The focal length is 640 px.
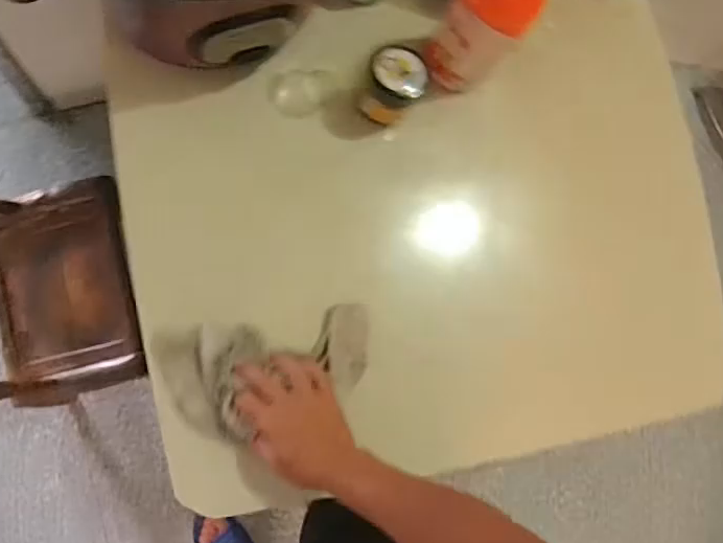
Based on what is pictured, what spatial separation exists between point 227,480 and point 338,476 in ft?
0.579

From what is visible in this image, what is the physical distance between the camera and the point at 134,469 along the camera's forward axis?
1.157 metres

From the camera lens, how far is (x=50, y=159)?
1175 mm

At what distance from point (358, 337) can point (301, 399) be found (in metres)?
0.103

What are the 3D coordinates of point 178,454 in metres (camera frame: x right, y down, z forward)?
(-0.198, 0.195, 0.655)

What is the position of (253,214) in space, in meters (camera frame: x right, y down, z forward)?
(-0.118, -0.065, 0.705)

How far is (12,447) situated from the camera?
111.0 centimetres

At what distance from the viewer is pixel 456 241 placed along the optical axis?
76.9 cm

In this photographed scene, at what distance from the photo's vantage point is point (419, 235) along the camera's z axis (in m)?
0.768

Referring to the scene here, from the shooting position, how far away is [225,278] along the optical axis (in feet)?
2.253

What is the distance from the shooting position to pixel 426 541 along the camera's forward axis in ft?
1.519

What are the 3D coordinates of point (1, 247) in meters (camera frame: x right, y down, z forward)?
(-0.576, -0.062, 0.924)

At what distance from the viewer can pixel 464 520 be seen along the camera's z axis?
1.472ft

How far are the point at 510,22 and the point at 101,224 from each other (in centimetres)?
67.3

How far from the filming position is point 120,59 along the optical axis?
0.688m
